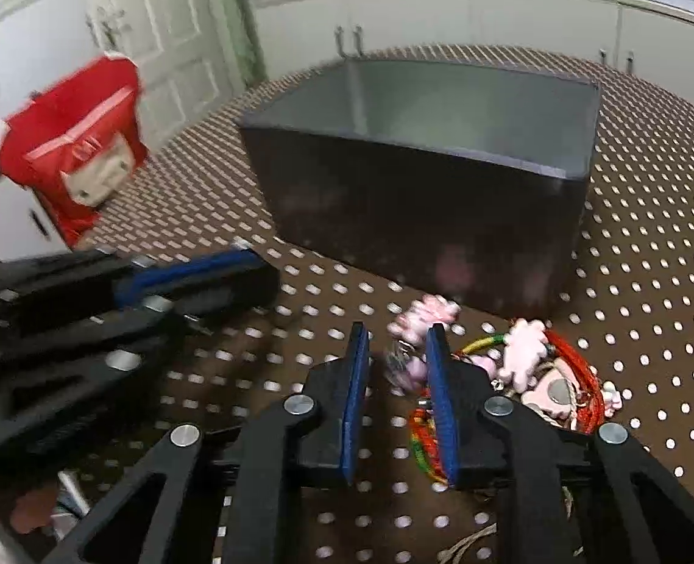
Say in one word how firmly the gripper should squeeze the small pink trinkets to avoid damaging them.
Gently
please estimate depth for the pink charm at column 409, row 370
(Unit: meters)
approximately 0.123 m
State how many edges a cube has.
Twelve edges
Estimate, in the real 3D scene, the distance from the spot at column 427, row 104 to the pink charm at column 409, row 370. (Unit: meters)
approximately 0.095 m
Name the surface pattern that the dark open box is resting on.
White dots on brown
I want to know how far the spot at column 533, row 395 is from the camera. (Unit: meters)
approximately 0.108 m
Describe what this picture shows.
A robot gripper with blue-lined fingers reaches toward a small pile of colorful cords and pink trinkets beside a dark open box on a dotted tablecloth, with another gripper at the left and a red bag in the background.
